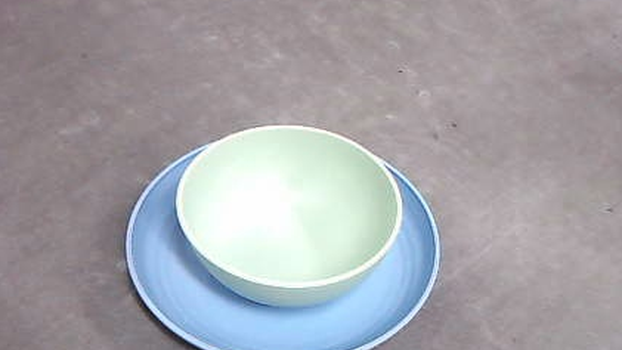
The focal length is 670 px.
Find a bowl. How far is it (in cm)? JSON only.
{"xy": [287, 207], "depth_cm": 46.7}
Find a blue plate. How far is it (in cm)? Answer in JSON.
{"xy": [241, 331], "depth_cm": 41.2}
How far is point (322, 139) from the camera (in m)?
0.45
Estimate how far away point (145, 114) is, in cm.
52.4
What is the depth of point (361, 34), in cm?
63.3
